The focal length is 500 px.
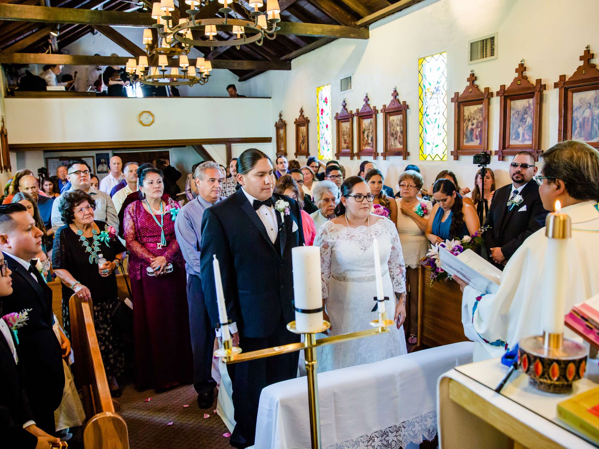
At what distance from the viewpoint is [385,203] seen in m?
4.89

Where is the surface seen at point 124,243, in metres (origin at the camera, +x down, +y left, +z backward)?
(0.17, 1.52, -4.38)

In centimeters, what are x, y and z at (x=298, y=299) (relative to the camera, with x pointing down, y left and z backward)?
(17, 0, -110)

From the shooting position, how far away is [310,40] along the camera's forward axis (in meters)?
12.0

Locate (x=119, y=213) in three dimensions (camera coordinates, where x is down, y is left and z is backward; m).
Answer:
(-0.10, 1.69, -4.73)

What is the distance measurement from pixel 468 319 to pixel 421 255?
2.74m

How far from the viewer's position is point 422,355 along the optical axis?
2407 millimetres

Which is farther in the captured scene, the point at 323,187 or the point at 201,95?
the point at 201,95

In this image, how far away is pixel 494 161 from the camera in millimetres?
6785

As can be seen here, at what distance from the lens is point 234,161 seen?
29.7ft

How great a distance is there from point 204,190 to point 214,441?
5.61ft

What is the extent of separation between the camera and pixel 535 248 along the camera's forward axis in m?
1.51

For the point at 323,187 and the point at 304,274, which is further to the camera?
the point at 323,187

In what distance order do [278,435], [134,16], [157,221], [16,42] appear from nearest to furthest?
[278,435] < [157,221] < [134,16] < [16,42]

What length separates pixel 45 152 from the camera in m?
14.7

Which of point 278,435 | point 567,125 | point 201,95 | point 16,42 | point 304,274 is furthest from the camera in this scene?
point 201,95

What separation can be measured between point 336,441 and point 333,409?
5.9 inches

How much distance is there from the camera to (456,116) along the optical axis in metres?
7.37

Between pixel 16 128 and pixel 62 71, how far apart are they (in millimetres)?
3563

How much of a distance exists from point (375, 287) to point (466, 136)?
4.89 meters

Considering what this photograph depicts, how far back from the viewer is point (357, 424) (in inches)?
87.6

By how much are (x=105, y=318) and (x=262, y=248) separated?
73.6 inches

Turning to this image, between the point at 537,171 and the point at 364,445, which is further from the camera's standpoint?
the point at 537,171
